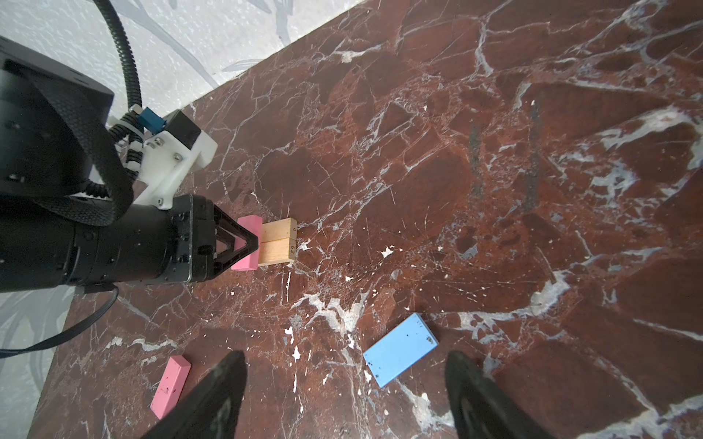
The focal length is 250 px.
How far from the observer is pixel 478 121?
0.847ft

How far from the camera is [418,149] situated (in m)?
0.280

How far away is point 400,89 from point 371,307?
0.252 metres

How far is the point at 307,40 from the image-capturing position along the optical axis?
1.441ft

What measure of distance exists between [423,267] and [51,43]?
0.782m

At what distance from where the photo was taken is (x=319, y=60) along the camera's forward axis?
0.408 m

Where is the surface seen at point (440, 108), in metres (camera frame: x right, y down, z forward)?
(0.112, -0.120, 0.283)

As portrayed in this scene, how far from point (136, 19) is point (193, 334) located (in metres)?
0.533

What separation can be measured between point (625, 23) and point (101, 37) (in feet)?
2.565

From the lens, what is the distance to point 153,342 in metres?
0.376

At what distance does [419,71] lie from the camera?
0.312 meters

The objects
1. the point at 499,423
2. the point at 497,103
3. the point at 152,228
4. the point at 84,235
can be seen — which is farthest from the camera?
the point at 497,103

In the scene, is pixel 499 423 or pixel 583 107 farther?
pixel 583 107

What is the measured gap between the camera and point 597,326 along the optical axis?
175 millimetres

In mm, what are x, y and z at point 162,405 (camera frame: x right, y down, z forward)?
(-227, 217, 312)

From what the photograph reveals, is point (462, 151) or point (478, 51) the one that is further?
point (478, 51)

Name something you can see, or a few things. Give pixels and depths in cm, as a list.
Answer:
- flat blue block (400, 350): 21.2 cm

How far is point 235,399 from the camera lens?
0.086 metres
